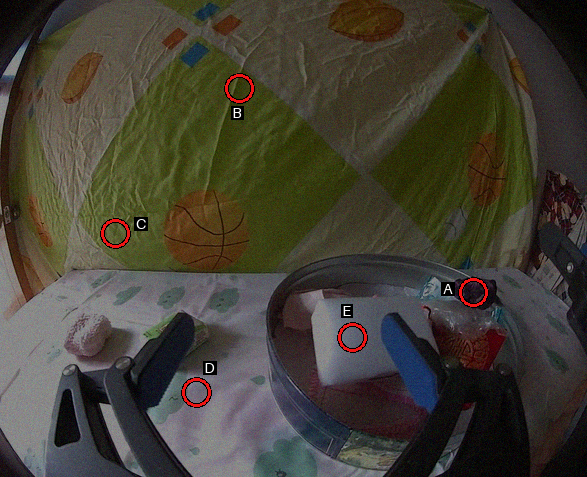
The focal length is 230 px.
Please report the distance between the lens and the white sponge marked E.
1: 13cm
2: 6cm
1: 13cm
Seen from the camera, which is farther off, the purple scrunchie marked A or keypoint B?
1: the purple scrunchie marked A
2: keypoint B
2: keypoint B
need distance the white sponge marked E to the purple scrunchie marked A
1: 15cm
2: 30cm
1: 15cm
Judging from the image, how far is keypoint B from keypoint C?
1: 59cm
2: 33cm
2: 33cm
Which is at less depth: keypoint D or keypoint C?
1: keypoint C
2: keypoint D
2: keypoint D
